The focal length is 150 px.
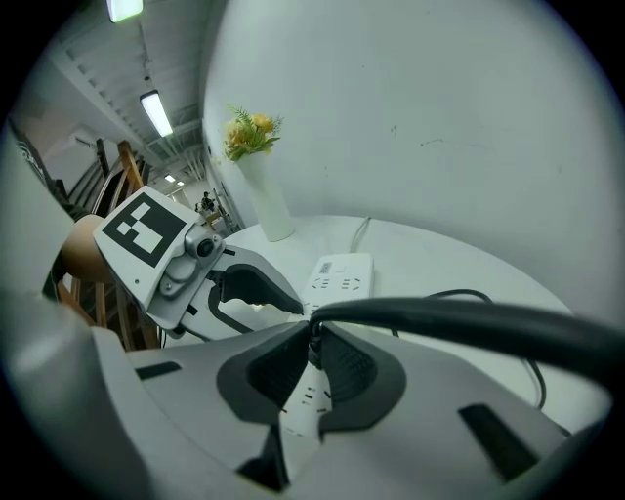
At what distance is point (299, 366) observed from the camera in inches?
3.67

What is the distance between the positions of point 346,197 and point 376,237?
0.20 metres

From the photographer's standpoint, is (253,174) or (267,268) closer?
(267,268)

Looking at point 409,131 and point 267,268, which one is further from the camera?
point 409,131

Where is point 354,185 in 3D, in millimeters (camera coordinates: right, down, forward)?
(115, -191, 401)

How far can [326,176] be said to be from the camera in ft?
1.52

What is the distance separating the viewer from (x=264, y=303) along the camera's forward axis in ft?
0.56

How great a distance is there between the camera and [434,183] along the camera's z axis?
23.7 cm

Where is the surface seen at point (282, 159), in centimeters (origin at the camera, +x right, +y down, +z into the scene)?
(-14.1, -40.6, 59.1)

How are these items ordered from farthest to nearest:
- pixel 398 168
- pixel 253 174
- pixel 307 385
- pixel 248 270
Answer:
pixel 253 174, pixel 398 168, pixel 248 270, pixel 307 385

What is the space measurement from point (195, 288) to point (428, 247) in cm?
34.6

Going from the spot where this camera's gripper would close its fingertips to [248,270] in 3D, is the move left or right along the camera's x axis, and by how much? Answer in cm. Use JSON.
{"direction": "left", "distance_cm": 6.4}

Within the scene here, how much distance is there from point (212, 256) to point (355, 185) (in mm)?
398

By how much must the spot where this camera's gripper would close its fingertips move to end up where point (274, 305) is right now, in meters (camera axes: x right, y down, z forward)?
(-0.039, 0.011, 0.058)

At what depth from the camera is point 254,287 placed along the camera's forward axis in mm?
162

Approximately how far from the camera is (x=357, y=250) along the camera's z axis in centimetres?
29.2

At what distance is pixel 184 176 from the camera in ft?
9.20

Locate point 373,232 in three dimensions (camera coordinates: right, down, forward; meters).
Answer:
(0.137, -0.041, 0.328)

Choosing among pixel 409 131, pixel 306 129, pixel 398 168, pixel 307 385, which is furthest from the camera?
pixel 306 129

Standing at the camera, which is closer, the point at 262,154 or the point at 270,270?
the point at 270,270

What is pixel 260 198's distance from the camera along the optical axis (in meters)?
0.36

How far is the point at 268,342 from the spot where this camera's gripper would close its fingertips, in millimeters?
40

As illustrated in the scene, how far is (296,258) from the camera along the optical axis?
0.33m

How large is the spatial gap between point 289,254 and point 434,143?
38.6cm

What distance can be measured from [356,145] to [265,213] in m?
0.30

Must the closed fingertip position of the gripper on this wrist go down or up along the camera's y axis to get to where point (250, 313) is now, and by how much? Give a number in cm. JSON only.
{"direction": "down", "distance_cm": 5.3}

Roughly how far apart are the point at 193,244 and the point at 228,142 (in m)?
0.30
